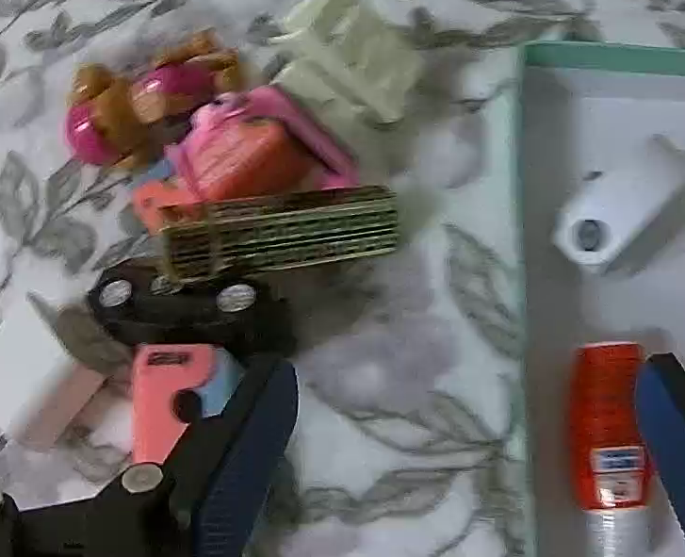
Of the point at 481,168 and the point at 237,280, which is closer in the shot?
the point at 237,280

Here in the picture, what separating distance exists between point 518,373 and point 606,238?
55 mm

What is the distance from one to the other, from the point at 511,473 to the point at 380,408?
4.8 centimetres

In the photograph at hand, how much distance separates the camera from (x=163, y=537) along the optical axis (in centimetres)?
7.5

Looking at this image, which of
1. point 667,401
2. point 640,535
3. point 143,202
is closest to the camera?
point 667,401

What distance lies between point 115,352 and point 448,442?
0.408 ft

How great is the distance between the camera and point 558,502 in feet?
0.55

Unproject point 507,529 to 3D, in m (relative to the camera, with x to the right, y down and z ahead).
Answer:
(0.049, 0.082, 0.168)

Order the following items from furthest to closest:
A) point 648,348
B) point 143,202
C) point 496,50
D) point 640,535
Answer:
1. point 496,50
2. point 143,202
3. point 648,348
4. point 640,535

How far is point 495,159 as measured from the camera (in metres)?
0.21

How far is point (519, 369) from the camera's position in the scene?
7.28 inches

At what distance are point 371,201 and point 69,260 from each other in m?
0.13

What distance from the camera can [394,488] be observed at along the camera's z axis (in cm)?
17.8

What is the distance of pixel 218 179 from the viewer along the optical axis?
0.660 ft

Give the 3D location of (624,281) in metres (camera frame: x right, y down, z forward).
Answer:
(0.098, 0.003, 0.186)

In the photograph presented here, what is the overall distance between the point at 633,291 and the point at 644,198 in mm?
47

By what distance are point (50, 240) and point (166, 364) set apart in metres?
0.09

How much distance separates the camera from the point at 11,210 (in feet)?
0.77

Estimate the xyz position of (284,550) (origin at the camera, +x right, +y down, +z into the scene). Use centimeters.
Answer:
(-2.3, 8.9, 17.6)

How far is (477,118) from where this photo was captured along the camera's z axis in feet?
0.72

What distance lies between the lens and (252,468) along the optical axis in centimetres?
9.4

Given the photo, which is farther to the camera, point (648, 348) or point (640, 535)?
point (648, 348)

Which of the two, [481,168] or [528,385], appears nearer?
[528,385]
